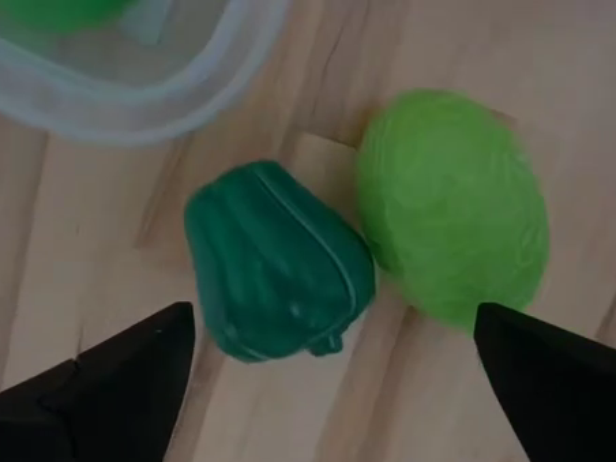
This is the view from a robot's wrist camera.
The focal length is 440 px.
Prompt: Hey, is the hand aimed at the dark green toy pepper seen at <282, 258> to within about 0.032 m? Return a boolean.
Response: true

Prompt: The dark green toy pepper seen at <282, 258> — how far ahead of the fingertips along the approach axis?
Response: about 0.006 m

